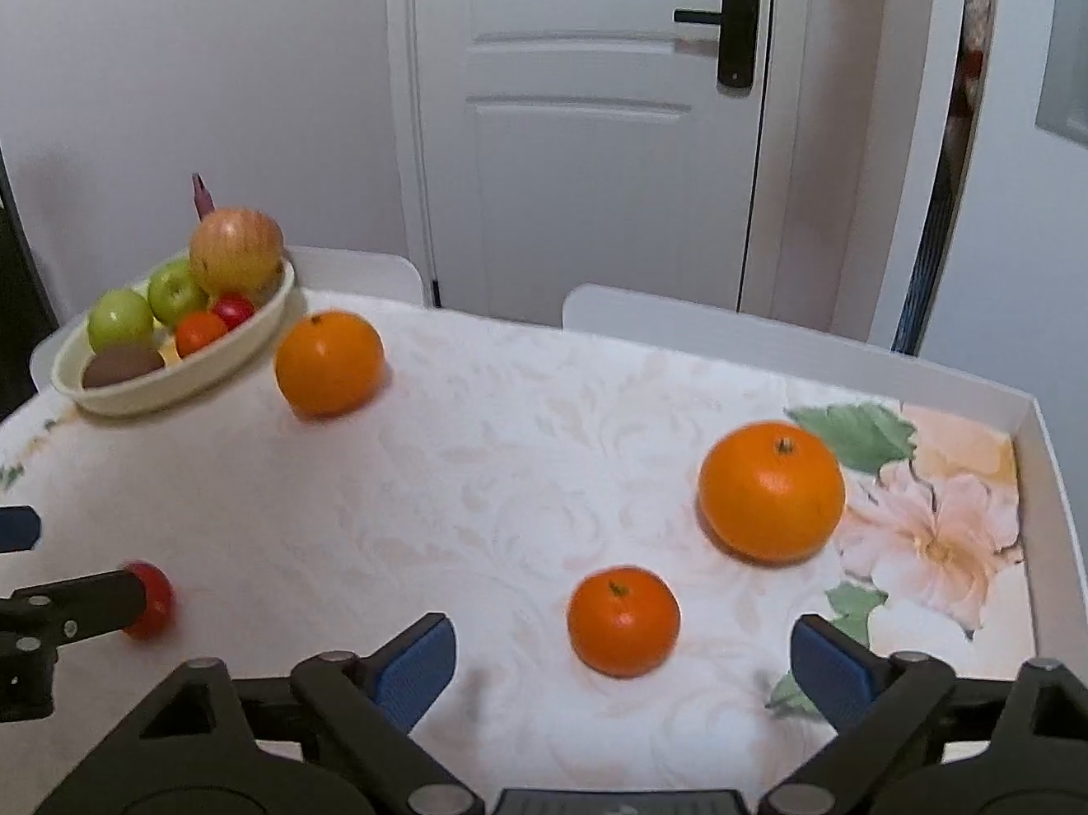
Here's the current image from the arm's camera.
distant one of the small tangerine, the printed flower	printed flower
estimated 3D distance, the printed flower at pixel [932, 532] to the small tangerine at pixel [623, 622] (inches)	6
